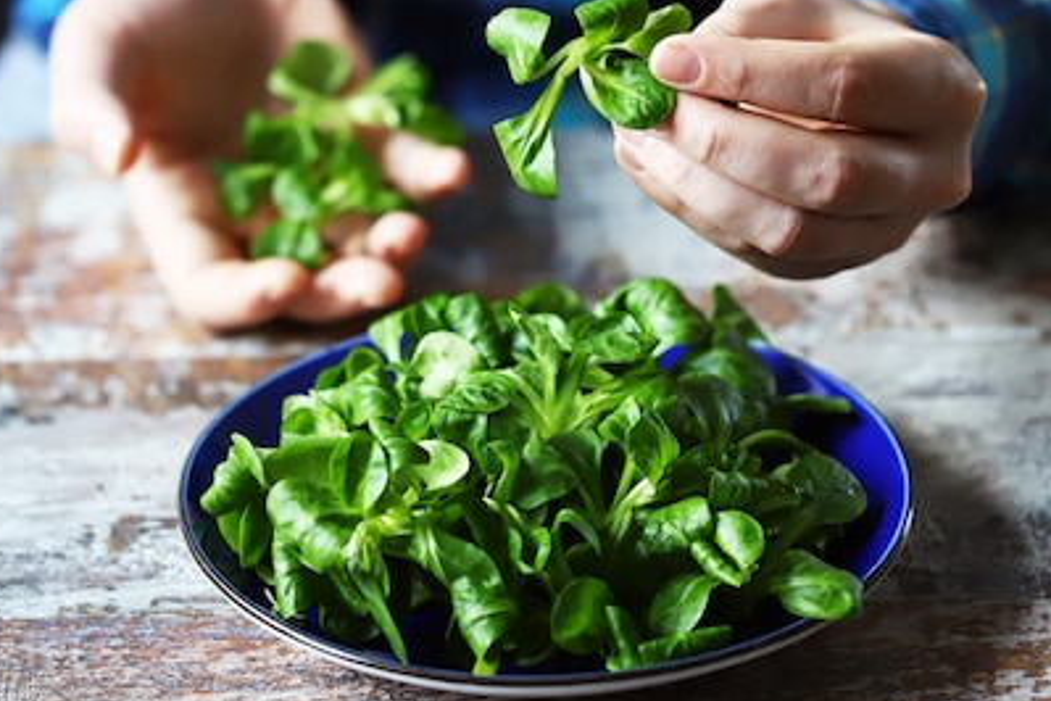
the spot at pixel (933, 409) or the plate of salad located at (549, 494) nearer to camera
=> the plate of salad located at (549, 494)
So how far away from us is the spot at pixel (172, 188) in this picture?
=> 1.039 metres
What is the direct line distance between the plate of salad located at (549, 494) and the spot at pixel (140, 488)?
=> 0.175 metres
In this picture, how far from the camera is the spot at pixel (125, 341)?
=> 0.996 metres
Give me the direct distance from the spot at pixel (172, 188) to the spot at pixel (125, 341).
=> 0.069 metres
